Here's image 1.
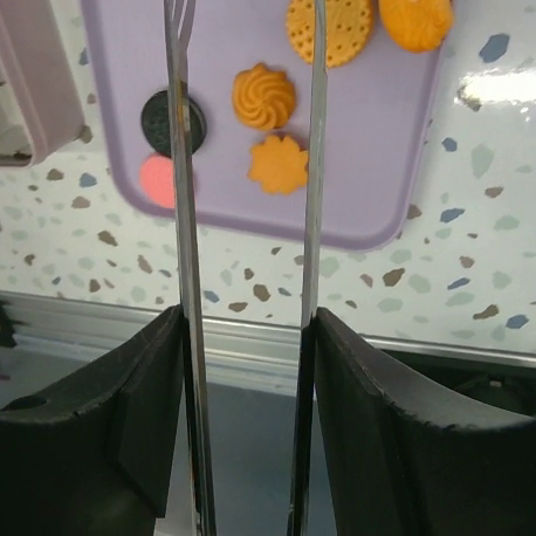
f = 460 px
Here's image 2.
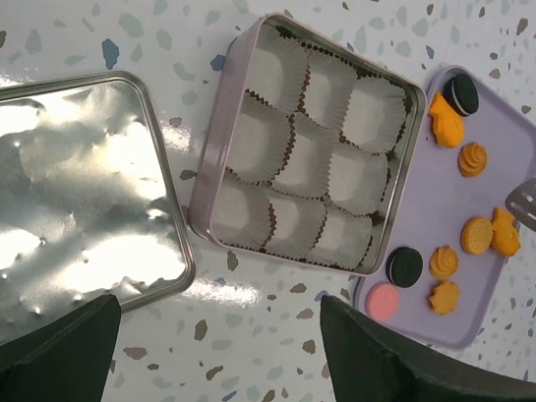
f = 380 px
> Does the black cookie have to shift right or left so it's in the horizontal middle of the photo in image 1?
right
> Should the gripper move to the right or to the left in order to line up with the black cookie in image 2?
right
